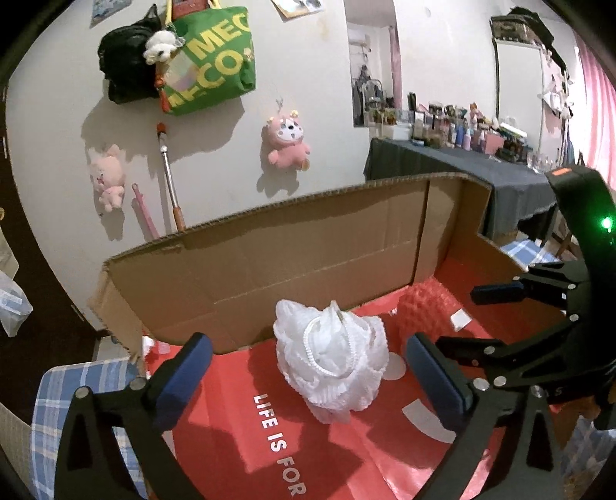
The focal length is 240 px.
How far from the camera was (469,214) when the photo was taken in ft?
0.724

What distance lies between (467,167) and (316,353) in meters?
0.813

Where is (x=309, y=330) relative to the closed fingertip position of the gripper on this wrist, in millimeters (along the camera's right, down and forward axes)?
(1, 2, 3)

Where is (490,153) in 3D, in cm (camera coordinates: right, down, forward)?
(100.1, -62.6, 90.0)

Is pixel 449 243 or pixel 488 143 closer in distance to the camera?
pixel 449 243

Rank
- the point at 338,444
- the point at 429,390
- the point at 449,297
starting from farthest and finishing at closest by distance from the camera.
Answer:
the point at 449,297 > the point at 338,444 > the point at 429,390

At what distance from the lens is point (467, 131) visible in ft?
2.862

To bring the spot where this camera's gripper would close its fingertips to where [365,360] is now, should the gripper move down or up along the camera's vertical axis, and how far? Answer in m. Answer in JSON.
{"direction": "down", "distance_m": 0.022}

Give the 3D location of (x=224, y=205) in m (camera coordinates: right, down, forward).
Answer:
(-0.369, -0.268, 0.965)

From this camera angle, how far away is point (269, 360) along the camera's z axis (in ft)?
0.696

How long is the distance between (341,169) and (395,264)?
93.6cm

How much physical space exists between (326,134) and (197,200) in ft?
2.072

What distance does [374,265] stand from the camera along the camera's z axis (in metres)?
0.226

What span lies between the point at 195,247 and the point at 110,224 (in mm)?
1055

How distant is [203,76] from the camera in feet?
1.603

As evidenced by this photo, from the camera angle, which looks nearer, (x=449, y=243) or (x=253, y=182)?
(x=449, y=243)

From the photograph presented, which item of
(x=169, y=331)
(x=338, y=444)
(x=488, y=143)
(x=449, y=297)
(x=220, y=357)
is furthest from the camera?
(x=488, y=143)

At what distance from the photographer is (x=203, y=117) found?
71.2cm

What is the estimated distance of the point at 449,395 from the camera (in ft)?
0.212

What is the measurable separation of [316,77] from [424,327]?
1020mm

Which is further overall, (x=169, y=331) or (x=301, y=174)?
(x=301, y=174)

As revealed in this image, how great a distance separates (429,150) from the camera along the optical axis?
0.781m

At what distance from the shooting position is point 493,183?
50.4 centimetres

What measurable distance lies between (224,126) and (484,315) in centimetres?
98.1

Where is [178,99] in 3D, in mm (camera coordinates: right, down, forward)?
(-409, -529, 518)

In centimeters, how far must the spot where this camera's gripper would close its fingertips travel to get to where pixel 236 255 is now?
7.5

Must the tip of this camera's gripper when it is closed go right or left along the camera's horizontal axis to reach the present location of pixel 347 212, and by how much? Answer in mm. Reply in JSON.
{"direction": "right", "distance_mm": 31}
